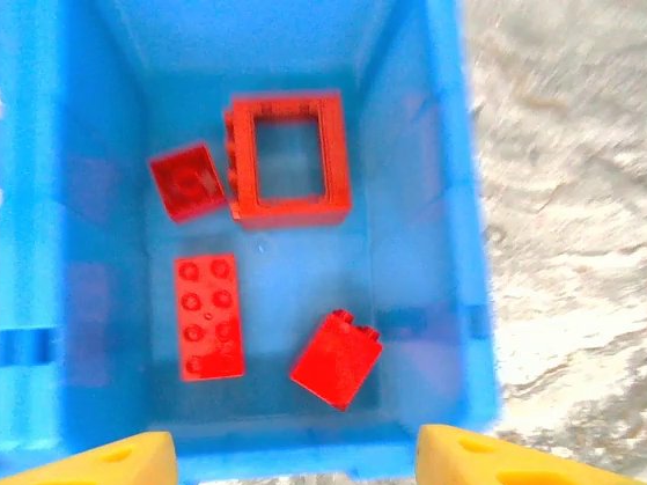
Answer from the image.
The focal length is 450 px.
**How far forward, along the gripper's axis, is the small red brick at 188,181 from the tips of the jaws? Measure in centimetres. A rough figure will do. Number only.**
17

**Is it the tilted red brick at 335,359 or the blue tray at 446,175 that's closer to the gripper fingers?**
blue tray

**Report the horizontal and vertical correction that brings the gripper in line with the small red brick at 188,181. Measure in centimetres. A rough figure will do. Number only. Use signs: + is left and down.**
[5, -2]

